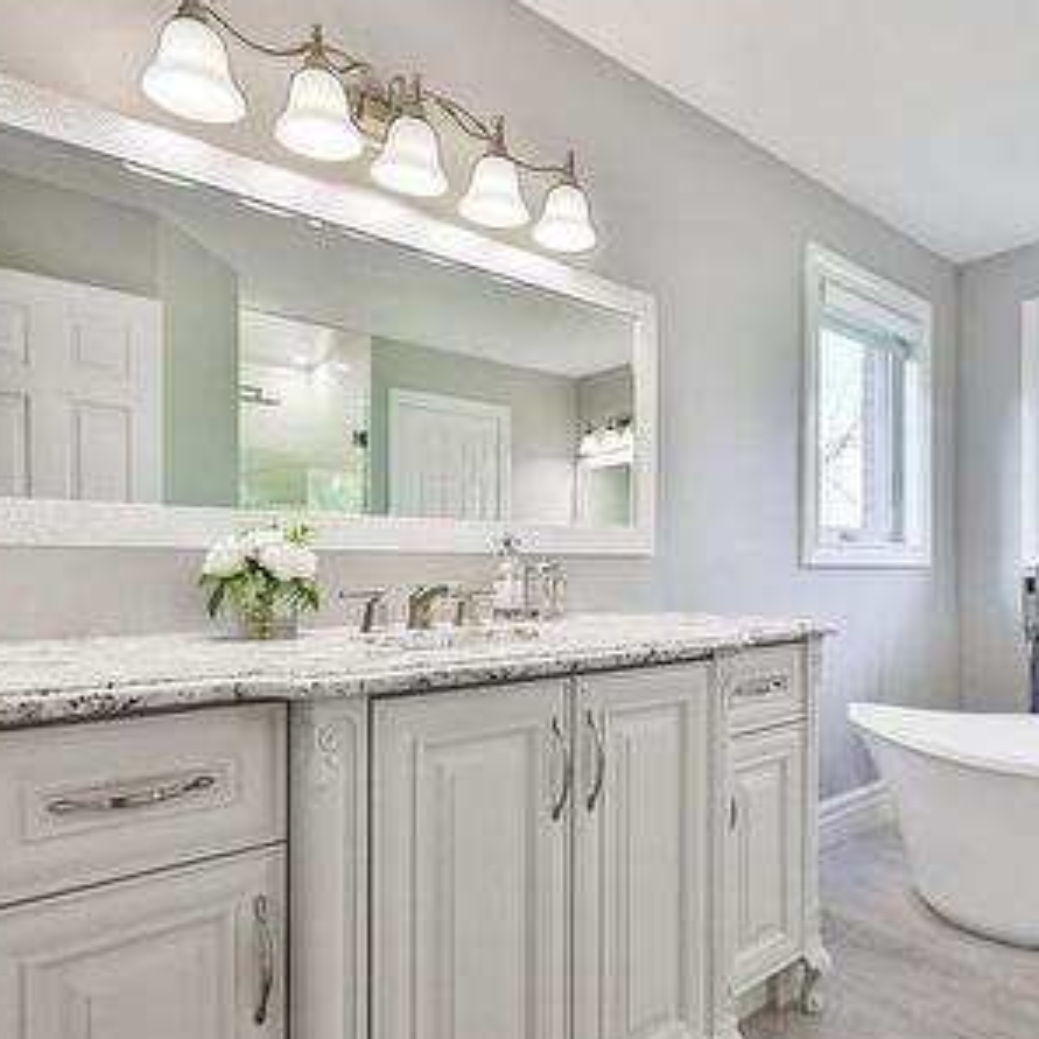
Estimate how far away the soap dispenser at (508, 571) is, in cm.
178.4
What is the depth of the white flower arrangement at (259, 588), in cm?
139.8
